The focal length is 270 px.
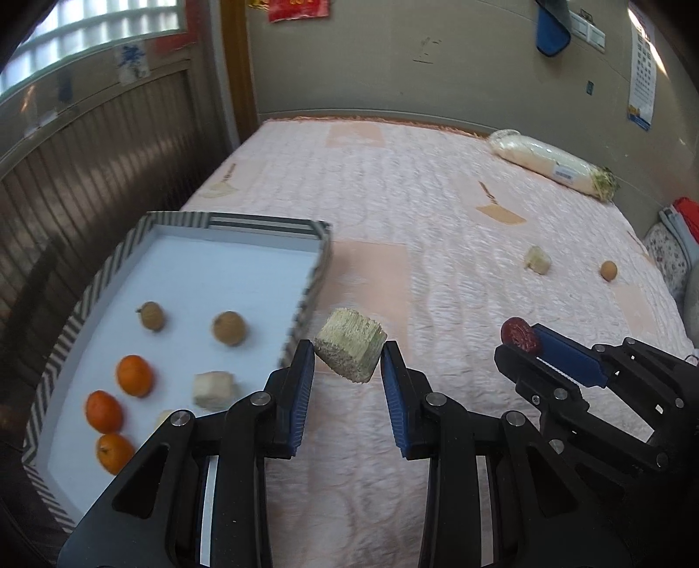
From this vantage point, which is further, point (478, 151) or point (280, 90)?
point (280, 90)

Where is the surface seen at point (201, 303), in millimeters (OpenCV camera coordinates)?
(-126, 15, 210)

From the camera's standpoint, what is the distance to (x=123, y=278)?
221 millimetres

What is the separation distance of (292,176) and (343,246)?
0.164m

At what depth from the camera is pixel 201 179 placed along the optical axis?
53.7cm

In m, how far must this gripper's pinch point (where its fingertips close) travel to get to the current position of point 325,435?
0.063

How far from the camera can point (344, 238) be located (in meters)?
0.264

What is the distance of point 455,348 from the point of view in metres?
0.188

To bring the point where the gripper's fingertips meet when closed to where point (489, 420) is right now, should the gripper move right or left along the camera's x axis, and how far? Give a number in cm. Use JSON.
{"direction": "right", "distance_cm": 4.7}

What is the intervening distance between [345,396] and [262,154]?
0.406 m

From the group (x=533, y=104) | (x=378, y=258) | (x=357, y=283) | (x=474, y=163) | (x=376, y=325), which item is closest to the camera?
(x=376, y=325)

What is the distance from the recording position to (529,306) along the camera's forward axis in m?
0.211

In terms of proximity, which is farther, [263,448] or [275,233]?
[275,233]

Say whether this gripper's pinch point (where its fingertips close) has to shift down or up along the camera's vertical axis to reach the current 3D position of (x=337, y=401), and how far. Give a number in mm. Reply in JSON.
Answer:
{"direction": "down", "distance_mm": 40}

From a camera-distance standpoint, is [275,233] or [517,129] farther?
[517,129]

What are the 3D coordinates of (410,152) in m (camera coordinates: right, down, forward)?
(0.110, -0.227, 0.409)

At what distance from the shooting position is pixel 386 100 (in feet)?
1.987

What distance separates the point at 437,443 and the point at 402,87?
780 mm

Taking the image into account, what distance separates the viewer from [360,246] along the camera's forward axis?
0.842ft

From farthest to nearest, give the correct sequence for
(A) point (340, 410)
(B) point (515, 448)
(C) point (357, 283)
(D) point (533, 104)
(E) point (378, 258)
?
(D) point (533, 104) > (E) point (378, 258) > (C) point (357, 283) > (A) point (340, 410) > (B) point (515, 448)

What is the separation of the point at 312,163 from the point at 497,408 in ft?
1.262

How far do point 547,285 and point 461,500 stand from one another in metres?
0.271

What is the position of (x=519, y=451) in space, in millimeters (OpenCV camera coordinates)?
(47, 45, 52)

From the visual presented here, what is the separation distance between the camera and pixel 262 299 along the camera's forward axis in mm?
213

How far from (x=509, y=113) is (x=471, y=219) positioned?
60.0 cm

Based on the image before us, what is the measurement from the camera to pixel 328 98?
24.23 inches

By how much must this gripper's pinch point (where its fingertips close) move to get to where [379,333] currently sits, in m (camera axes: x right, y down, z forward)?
(0.014, -0.015, -0.019)
